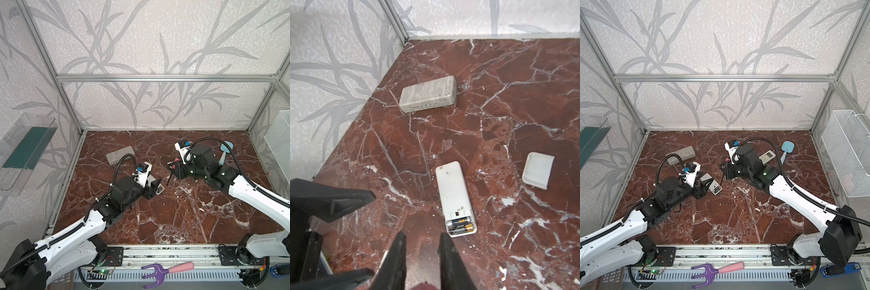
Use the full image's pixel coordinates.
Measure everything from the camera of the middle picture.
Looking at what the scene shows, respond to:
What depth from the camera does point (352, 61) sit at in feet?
1.945

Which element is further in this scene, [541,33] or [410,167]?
[541,33]

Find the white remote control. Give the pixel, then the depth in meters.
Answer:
[453,191], 0.327 meters

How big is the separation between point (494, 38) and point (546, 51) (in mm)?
147

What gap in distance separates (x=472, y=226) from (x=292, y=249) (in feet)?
0.835

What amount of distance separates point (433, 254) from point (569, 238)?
0.216m

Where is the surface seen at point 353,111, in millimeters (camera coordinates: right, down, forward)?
(-342, -131, 655)

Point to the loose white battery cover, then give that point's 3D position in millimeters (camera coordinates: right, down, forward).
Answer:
[537, 170], at (175, 42, 300)

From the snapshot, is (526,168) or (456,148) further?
(456,148)

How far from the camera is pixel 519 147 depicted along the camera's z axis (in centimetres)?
33.3

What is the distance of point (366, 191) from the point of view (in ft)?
0.513

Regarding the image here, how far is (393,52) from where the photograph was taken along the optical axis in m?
0.710

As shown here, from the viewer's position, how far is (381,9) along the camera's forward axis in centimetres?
61.4

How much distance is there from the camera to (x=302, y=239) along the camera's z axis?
0.154 meters

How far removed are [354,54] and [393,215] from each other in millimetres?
560

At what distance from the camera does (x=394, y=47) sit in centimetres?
71.1

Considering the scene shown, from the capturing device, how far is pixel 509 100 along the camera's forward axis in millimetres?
384

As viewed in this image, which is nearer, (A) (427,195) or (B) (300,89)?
(A) (427,195)

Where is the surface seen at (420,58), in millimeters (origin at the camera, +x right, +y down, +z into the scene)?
(-55, -290, 583)
